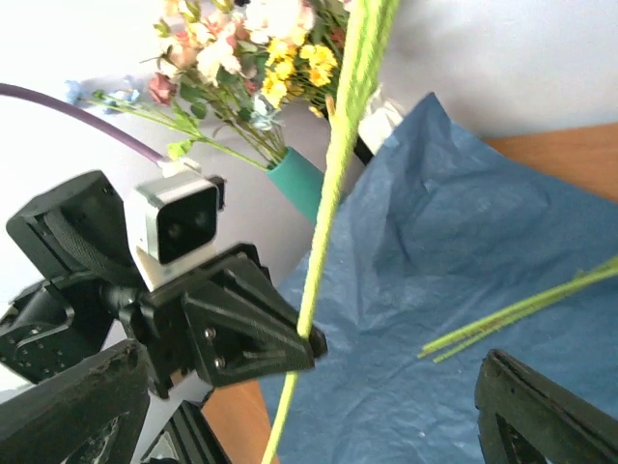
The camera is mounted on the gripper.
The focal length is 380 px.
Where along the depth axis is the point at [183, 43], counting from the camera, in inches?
24.4 inches.
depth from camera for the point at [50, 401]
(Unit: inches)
2.5 inches or so.
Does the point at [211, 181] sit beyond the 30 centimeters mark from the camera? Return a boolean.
false
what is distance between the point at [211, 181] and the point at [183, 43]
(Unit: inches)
My estimate is 20.1 inches.
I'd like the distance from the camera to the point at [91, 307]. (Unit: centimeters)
28.9 centimeters.
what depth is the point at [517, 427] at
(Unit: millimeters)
Its depth is about 78 millimeters.
